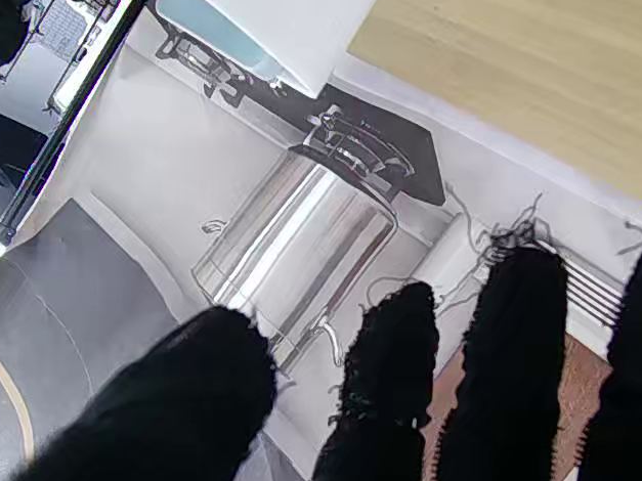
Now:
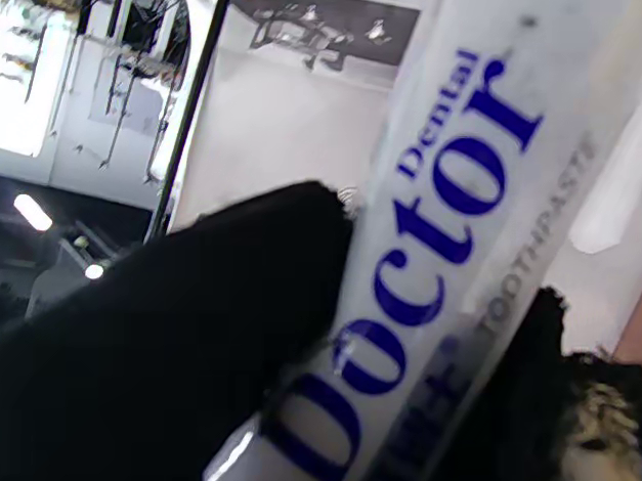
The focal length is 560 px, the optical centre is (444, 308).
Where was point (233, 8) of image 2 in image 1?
[148, 11]
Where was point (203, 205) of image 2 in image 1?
[75, 189]
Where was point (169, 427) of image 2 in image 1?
on the gripper
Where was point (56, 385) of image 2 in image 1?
on the gripper
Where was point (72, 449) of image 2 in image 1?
on the gripper
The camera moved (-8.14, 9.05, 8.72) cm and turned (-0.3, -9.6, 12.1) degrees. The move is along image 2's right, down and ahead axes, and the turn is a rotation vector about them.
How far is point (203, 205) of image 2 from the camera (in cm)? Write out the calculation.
Same point in image 1: (75, 189)
Lens distortion: small
Without the rotation = (75, 189) rotated by (0.3, 9.6, -12.1) degrees = (182, 260)
Shift in y = 260 - 205 = 55 px
Pixels from centre = 260 - 308 = -48 px
Depth = (focal length · move down - pixels from centre · move ahead) / shift = (560 · 9.05 - (-48) · 8.72) / 55 = (5068 - (-418.56)) / 55 = 5486.56 / 55 = 99.8 cm
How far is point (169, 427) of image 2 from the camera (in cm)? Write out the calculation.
Same point in image 1: it moves with the camera, so can't triangulate
Depth ≈ 6.1 cm
